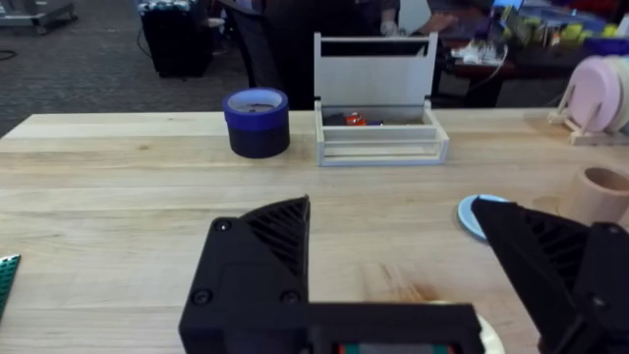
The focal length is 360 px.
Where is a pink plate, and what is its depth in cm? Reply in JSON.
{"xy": [595, 79], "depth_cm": 53.2}
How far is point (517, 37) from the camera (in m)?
1.29
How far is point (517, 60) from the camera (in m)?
1.16
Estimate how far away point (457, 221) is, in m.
0.42
